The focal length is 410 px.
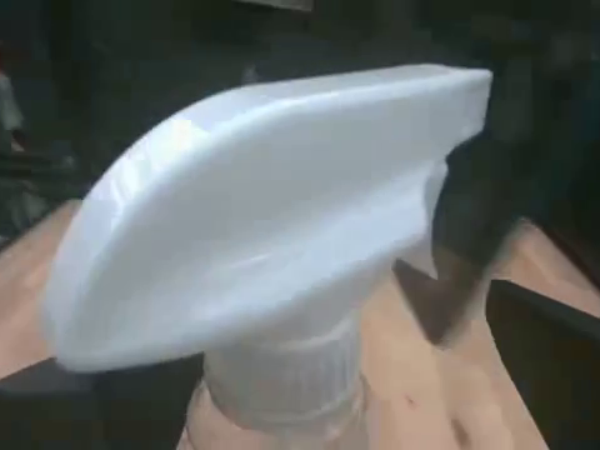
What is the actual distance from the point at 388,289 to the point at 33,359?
0.354 metres

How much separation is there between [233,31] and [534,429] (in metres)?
0.357

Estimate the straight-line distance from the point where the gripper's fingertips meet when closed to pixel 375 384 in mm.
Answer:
272

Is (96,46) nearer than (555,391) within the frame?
No

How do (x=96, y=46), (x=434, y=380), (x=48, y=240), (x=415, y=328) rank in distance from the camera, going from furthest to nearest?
1. (x=96, y=46)
2. (x=48, y=240)
3. (x=415, y=328)
4. (x=434, y=380)

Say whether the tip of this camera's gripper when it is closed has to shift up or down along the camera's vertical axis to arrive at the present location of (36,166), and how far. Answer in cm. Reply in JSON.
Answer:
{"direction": "up", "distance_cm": 11.7}

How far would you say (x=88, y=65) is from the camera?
61.6 centimetres

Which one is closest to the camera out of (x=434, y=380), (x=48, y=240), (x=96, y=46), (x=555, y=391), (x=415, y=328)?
(x=555, y=391)

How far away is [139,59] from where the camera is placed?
0.628 meters

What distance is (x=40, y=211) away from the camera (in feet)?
1.947

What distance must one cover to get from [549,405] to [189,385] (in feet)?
0.251

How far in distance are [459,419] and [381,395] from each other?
0.208 feet

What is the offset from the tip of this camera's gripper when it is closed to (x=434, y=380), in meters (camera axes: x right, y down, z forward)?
(0.104, 0.118, 0.244)

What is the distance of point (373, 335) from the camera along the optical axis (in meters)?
0.401

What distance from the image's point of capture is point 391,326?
0.413 m

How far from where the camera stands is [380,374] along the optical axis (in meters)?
0.358

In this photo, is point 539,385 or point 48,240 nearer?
point 539,385

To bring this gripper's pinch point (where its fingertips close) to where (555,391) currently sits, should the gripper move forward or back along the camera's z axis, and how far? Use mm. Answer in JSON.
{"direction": "back", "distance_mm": 29}

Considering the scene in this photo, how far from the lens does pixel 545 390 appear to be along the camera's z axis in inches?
3.26

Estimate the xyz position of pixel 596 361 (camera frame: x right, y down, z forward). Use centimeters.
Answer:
(5.2, 2.4, 6.9)

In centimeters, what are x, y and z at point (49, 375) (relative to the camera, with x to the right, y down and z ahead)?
(-3.7, 2.2, 6.1)

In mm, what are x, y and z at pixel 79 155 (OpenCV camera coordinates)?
(-354, -112, 664)

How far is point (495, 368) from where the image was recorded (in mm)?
369

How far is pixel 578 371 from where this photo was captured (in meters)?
0.074

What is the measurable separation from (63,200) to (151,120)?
0.604ft

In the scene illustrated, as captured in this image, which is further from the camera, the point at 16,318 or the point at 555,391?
the point at 16,318
